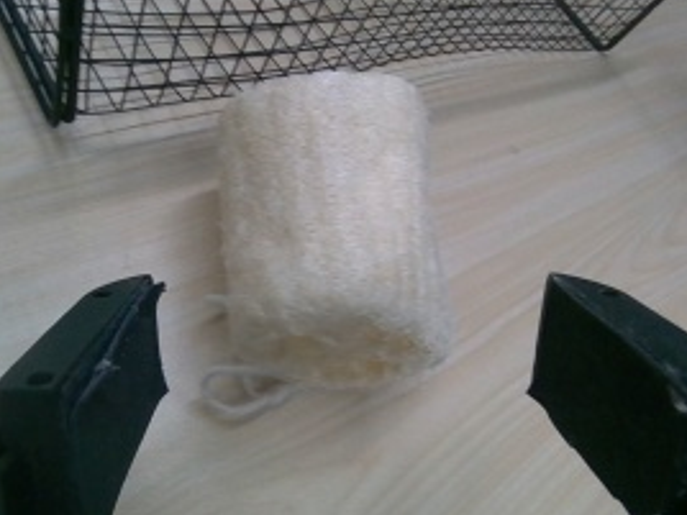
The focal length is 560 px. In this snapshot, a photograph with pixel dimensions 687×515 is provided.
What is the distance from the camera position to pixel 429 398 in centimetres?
19.5

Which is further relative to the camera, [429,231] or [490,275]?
[490,275]

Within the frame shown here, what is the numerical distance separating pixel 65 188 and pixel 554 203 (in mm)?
224

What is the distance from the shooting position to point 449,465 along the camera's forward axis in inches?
7.31

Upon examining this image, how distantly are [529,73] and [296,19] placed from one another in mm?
152

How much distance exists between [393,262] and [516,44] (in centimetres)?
26.9

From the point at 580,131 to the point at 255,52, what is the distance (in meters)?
0.198

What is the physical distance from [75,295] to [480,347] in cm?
14.6

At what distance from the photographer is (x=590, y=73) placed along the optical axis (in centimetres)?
37.8

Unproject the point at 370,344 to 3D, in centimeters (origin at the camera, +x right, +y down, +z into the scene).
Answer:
(0.6, 2.2, 13.9)

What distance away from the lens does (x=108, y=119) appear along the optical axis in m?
0.191

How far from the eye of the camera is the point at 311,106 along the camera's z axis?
149 millimetres

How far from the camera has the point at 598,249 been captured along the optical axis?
28.3 cm

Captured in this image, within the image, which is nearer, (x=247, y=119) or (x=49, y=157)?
(x=247, y=119)

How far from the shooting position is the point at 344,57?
26.7cm

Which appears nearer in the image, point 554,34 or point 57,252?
point 57,252

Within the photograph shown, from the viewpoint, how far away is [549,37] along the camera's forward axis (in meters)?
0.376

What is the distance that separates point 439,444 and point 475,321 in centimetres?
5.4

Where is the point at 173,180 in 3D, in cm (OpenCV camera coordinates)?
(-6.0, -2.7, 19.0)

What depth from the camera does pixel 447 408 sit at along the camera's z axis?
0.196 metres

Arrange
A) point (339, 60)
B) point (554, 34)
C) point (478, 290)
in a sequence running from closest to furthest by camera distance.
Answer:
point (478, 290), point (339, 60), point (554, 34)

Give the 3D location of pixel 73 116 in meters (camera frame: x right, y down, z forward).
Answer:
(-0.085, -0.045, 0.170)

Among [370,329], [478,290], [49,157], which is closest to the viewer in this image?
[370,329]
